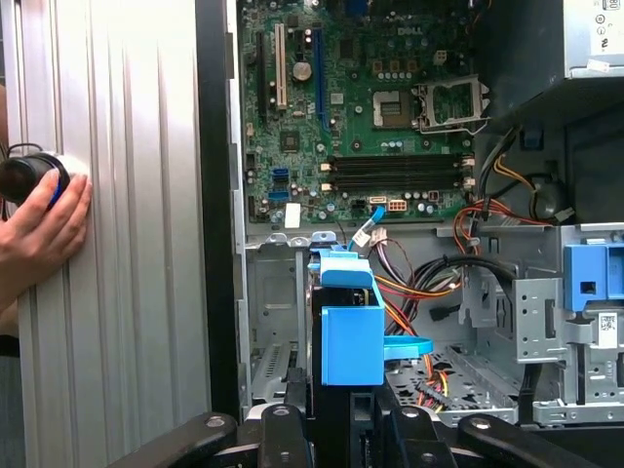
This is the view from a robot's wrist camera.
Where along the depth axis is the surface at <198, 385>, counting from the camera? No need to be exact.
44 centimeters
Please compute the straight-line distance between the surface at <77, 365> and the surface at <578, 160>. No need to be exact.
59 centimeters
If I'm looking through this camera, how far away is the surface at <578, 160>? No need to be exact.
40 centimeters
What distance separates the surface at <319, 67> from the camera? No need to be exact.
41 centimeters
